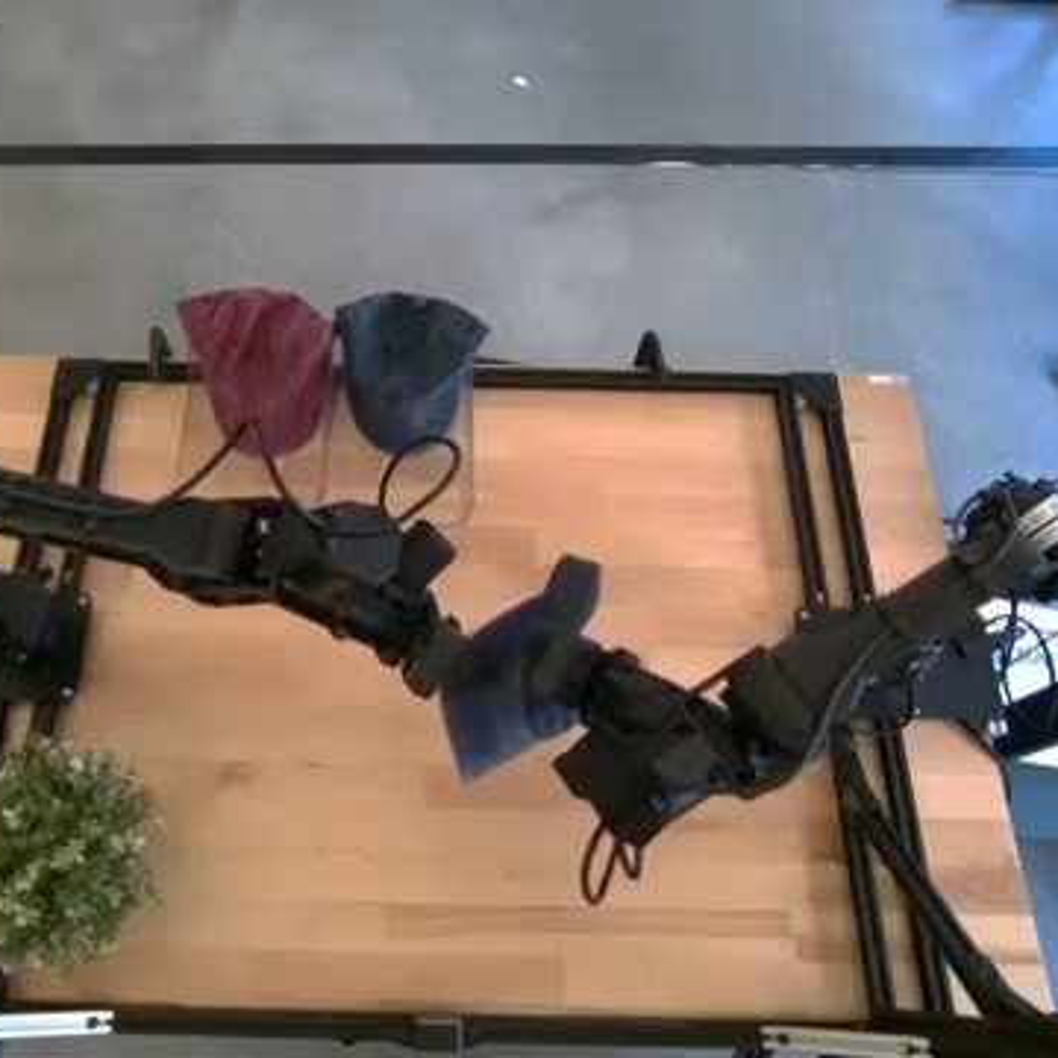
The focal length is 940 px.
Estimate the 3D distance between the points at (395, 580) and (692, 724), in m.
0.247
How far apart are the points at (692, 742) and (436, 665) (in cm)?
18.6
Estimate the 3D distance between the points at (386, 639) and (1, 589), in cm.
38.7
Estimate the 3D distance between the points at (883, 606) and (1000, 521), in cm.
10.1
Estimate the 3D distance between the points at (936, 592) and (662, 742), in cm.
20.9
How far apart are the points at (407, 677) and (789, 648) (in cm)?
26.7
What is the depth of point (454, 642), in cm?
68.7
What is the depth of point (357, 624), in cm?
73.7
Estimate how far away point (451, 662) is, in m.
0.690
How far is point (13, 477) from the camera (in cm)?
66.7
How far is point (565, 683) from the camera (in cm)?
68.5
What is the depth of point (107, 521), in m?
0.679
